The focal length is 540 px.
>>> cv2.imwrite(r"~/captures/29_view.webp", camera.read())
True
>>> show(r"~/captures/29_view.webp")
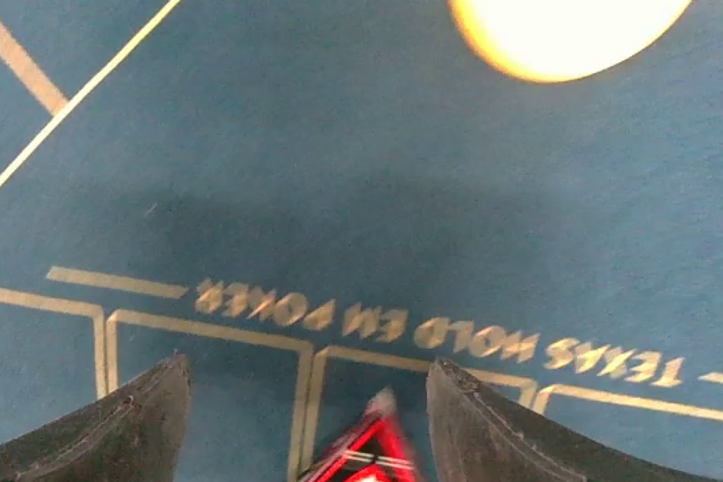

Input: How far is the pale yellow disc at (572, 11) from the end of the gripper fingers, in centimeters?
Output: 10.5
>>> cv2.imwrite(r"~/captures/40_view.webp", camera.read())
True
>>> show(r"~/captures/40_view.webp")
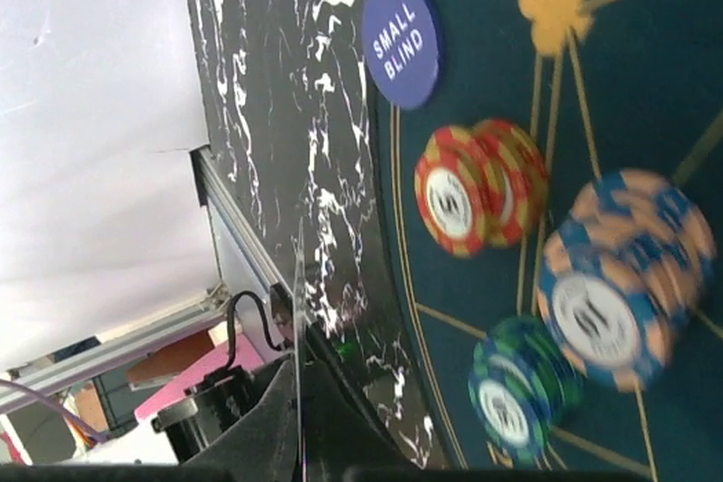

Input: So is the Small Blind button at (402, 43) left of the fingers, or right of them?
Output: right
